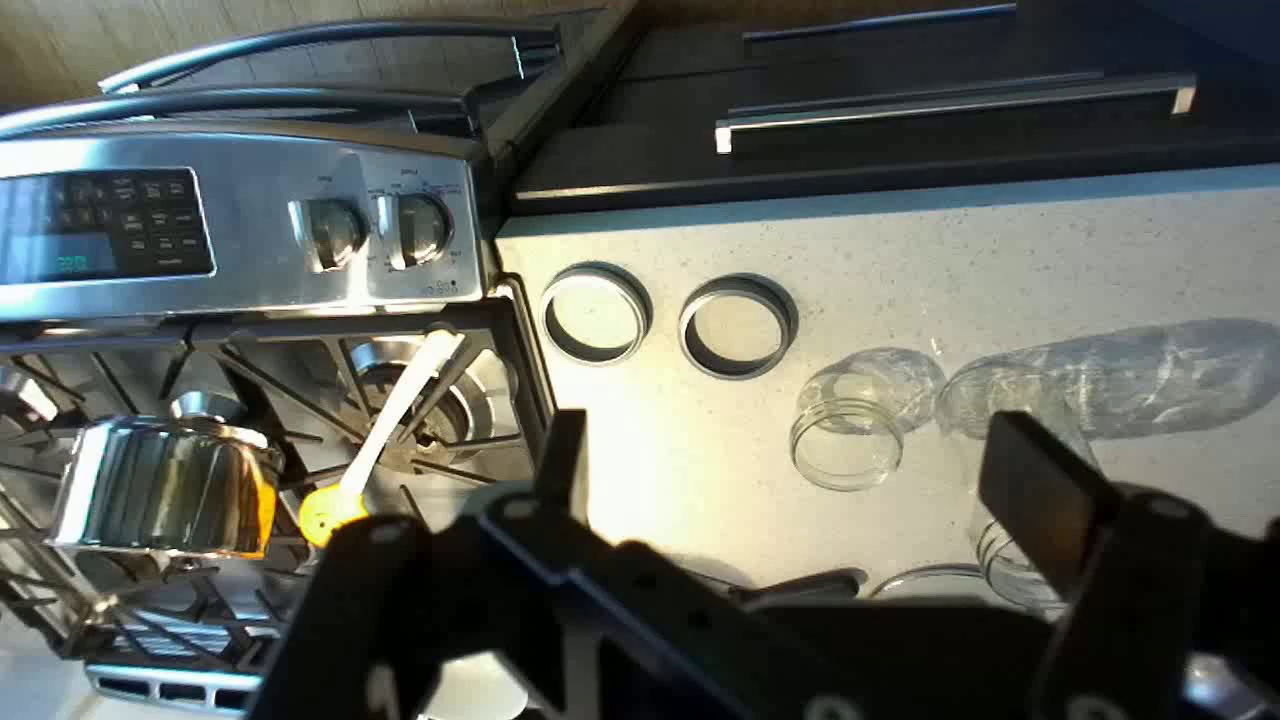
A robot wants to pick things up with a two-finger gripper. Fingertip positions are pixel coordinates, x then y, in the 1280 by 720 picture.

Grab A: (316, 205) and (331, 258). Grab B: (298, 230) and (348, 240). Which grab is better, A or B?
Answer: B

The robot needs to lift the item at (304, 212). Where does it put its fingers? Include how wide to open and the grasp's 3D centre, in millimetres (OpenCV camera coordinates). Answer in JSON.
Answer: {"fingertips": [[291, 248], [352, 216]], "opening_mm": 64, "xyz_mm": [-242, -97, 548]}

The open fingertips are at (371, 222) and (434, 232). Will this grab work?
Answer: Yes

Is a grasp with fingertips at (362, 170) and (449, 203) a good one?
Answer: No

